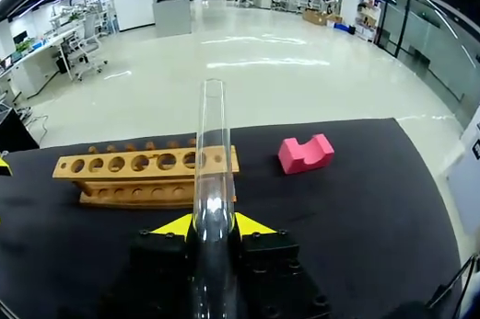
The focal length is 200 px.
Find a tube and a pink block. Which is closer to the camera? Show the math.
Tube: pixel (214, 282), depth ≈ 7.6 cm
Pink block: pixel (311, 155), depth ≈ 28.1 cm
Compare the depths: 7.6 < 28.1
Answer: tube
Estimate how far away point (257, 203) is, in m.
0.256
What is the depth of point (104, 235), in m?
0.216
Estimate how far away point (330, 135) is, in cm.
34.5
